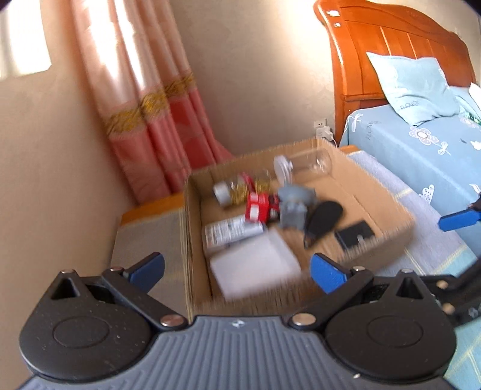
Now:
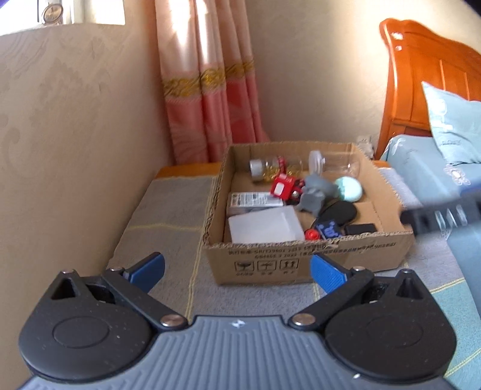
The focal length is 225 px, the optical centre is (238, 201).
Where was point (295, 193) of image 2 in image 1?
[272, 212]
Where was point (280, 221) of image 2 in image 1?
[266, 251]
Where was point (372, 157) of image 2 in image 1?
[332, 140]
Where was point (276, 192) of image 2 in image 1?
[252, 217]
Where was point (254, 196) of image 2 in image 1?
[229, 227]
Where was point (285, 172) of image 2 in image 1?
[254, 188]
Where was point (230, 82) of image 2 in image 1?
[173, 101]
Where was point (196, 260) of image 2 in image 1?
[188, 312]
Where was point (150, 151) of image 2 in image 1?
[107, 198]
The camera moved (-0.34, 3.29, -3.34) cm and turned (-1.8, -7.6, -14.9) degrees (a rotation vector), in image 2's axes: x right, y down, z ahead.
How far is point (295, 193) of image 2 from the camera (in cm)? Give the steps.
Match in image 1: (272, 212)
Lens distortion: small
Without the rotation = (272, 212) rotated by (1.8, 7.6, 14.9) degrees = (300, 218)
Disparity in y = 218 − 193 = 25 px
Pixels from centre = 218 − 201 = 17 px
Depth = (focal length × move down − pixels from centre × move ahead) / disparity = (225 × 3.29 − 17 × (-3.34)) / 25 = (740.25 − (-56.78)) / 25 = 797.03 / 25 = 31.9 cm
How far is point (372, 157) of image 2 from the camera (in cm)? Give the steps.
Match in image 1: (332, 140)
Lens distortion: too large to triangulate
Depth ≈ 107.5 cm
